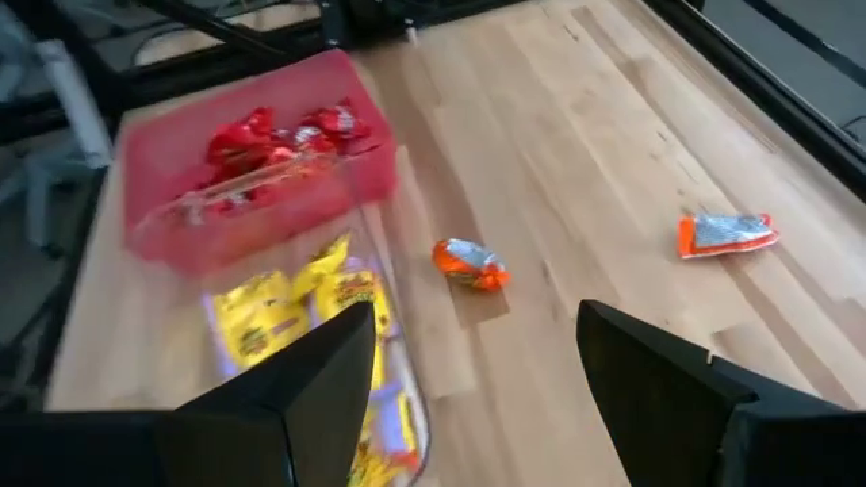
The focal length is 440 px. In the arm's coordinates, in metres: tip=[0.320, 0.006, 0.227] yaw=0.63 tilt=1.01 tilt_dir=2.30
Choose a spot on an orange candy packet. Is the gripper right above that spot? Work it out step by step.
Orange candy packet: pixel (713, 234)
Spot straight below the gripper: (511, 475)
Error right in the image ~ 0.177 m
Error up in the image ~ 0.167 m
Image right, in the arm's axes = (cos(yaw), sin(yaw)) = (cos(0.63), sin(0.63)) = (0.808, 0.589)
Image up, in the arm's axes = (-sin(yaw), cos(yaw)) = (-0.589, 0.808)
Move = error right * image right + error up * image up = 0.177 * (0.808, 0.589) + 0.167 * (-0.589, 0.808) = (0.045, 0.239) m
Goal = tip + move = (0.320, 0.006) + (0.045, 0.239) = (0.365, 0.245) m
Distance to move = sqrt(0.045**2 + 0.239**2) = 0.243 m
Lined up (within 0.02 m)? 0.243 >= 0.02, so no
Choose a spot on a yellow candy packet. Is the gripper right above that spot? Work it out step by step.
Yellow candy packet: pixel (263, 319)
Spot straight below the gripper: (511, 475)
Error right in the image ~ -0.197 m
Error up in the image ~ 0.118 m
Image right, in the arm's axes = (cos(yaw), sin(yaw)) = (cos(0.63), sin(0.63)) = (0.808, 0.589)
Image up, in the arm's axes = (-sin(yaw), cos(yaw)) = (-0.589, 0.808)
Move = error right * image right + error up * image up = -0.197 * (0.808, 0.589) + 0.118 * (-0.589, 0.808) = (-0.229, -0.021) m
Goal = tip + move = (0.320, 0.006) + (-0.229, -0.021) = (0.091, -0.015) m
Distance to move = sqrt((-0.229)**2 + (-0.021)**2) = 0.230 m
Lined up (within 0.02 m)? 0.230 >= 0.02, so no
